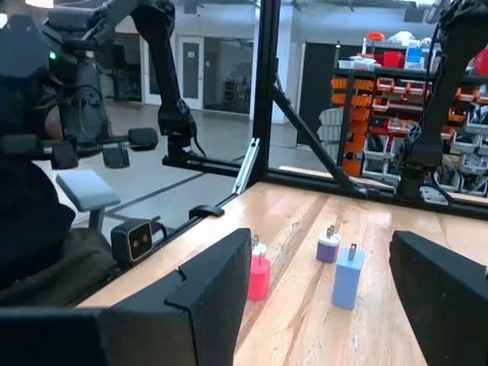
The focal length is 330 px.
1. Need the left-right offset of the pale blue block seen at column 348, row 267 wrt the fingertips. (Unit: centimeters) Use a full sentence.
To be in line with the pale blue block seen at column 348, row 267, the fingertips should slide 5.9 cm right.
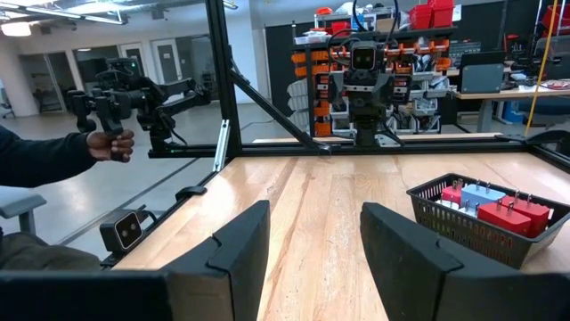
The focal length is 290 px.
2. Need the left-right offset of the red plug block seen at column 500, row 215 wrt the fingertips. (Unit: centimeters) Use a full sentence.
To be in line with the red plug block seen at column 500, row 215, the fingertips should slide 24.3 cm right.
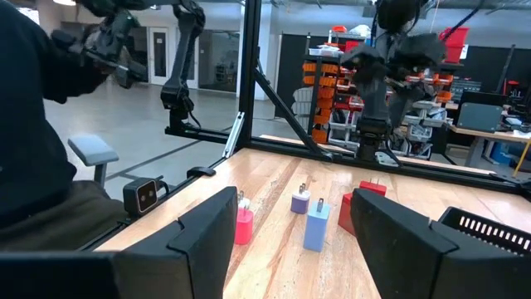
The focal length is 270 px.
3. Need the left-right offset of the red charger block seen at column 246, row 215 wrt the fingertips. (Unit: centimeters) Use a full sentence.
To be in line with the red charger block seen at column 246, row 215, the fingertips should slide 4.0 cm left.
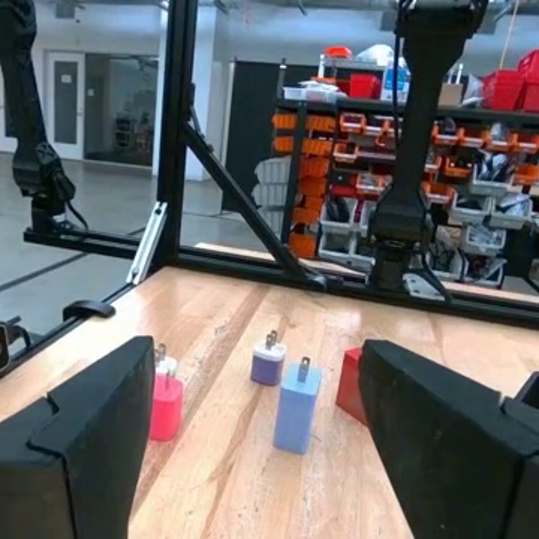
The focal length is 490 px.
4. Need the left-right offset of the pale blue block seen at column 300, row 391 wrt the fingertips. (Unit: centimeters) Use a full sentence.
To be in line with the pale blue block seen at column 300, row 391, the fingertips should slide 6.1 cm right.
